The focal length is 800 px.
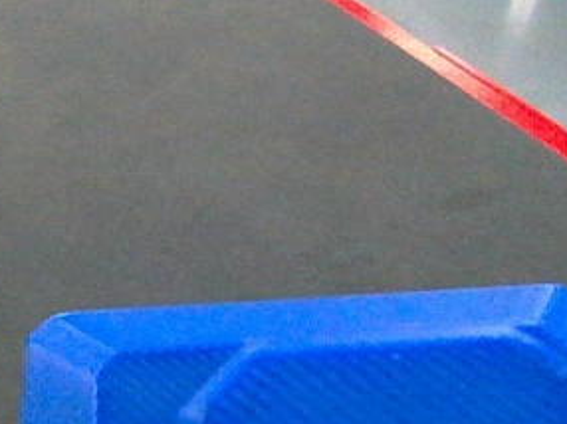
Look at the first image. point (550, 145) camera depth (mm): 607
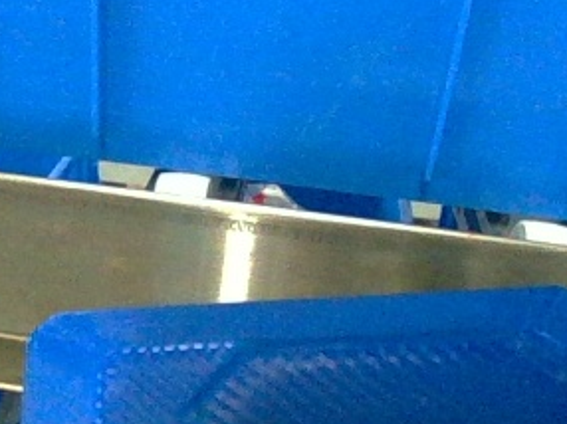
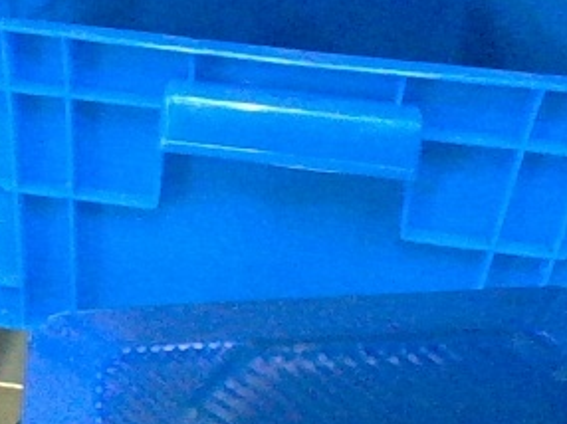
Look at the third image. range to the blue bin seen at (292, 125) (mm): 314
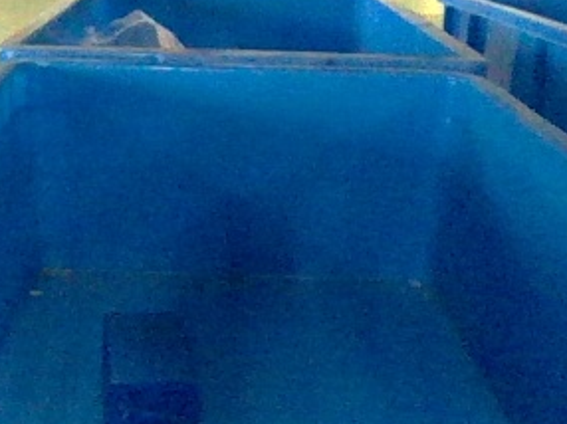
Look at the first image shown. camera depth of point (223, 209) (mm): 502
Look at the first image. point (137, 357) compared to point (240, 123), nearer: point (137, 357)
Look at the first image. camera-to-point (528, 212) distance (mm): 533
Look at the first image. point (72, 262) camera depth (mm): 446
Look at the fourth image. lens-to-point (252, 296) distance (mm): 556
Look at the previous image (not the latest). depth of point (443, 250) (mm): 357
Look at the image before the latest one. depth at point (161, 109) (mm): 316
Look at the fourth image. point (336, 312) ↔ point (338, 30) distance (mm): 530
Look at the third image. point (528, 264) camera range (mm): 359
